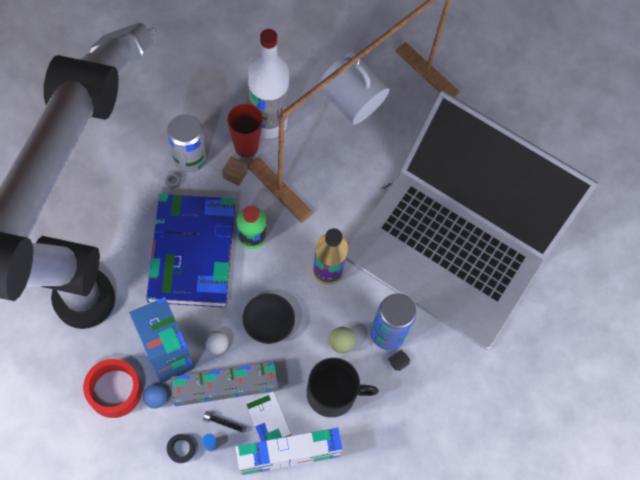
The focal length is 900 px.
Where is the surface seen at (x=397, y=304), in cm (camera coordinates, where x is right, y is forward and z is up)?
(13.4, 155.3, -11.1)

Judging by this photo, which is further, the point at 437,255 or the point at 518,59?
the point at 518,59

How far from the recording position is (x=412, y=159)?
1771 millimetres

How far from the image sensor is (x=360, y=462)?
5.225 ft

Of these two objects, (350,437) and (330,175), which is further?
(330,175)

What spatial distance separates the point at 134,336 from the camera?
165.6 cm

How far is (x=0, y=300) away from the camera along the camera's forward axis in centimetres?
166.8

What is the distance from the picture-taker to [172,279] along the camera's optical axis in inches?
65.92

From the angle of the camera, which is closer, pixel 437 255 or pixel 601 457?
pixel 601 457

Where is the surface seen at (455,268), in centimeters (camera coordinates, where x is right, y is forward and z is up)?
(26.0, 172.6, -5.5)

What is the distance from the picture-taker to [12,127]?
5.914ft

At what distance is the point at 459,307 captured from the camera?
1.698m

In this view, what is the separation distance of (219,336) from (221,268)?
0.449 ft

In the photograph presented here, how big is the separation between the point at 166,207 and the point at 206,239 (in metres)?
0.102

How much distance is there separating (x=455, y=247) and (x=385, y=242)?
13.6 centimetres

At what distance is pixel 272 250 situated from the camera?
1734 mm

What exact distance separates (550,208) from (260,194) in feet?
1.826
